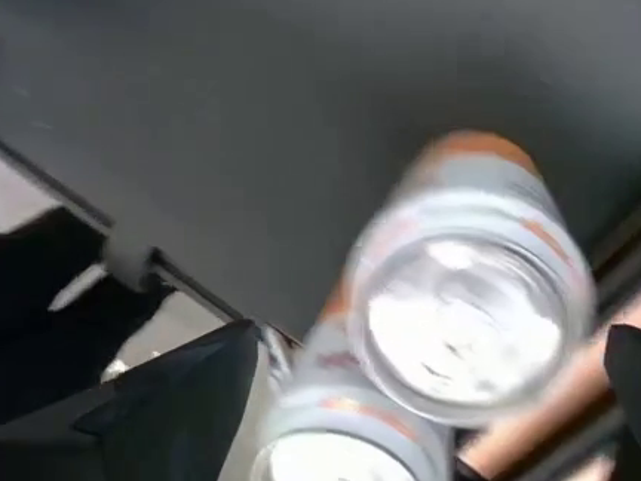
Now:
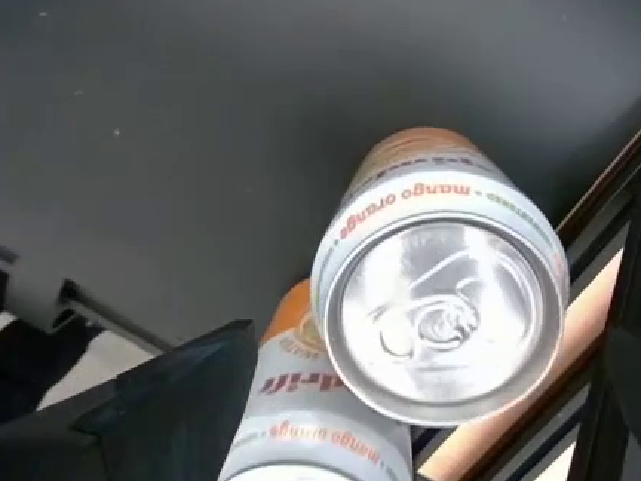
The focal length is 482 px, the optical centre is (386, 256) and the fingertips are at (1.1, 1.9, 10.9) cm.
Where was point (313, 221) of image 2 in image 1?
[375, 204]
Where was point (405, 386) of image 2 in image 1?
[427, 385]
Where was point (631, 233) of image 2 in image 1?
out of view
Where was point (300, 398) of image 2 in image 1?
[349, 375]
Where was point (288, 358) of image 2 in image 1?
[341, 337]
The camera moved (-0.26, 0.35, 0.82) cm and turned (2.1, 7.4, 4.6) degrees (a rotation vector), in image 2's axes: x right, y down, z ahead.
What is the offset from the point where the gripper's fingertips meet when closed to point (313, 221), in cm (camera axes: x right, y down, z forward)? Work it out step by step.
Same point in image 1: (375, 204)
Lens distortion: small
Without the rotation = (375, 204) rotated by (-2.1, -7.4, -4.6) degrees = (309, 225)
Disparity in x = 309 - 313 = -4 px, too small to triangulate
Depth by eye ≈ 23.1 cm
Right of the camera = (x - centre x) * depth / focal length = (313 - 386) * 23.1 / 482 = -3.5 cm
Down from the camera = (y - centre y) * depth / focal length = (221 - 256) * 23.1 / 482 = -1.7 cm
From the fingertips = (right, down, depth) - fingertips = (-3.5, -1.7, 23.1) - (1.1, 1.9, 10.9) = (-4.6, -3.6, 12.2) cm
If I closed now, would that point be between the fingertips? no
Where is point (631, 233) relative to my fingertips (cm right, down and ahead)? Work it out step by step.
Same point in image 1: out of view, so can't triangulate
Depth by eye ≈ 17.8 cm
Right of the camera = (x - centre x) * depth / focal length = (631 - 386) * 17.8 / 482 = 9.0 cm
Down from the camera = (y - centre y) * depth / focal length = (233 - 256) * 17.8 / 482 = -0.8 cm
From the fingertips = (right, down, depth) - fingertips = (9.0, -0.8, 17.8) - (1.1, 1.9, 10.9) = (7.9, -2.7, 6.9) cm
If I closed now, would that point be between the fingertips? no
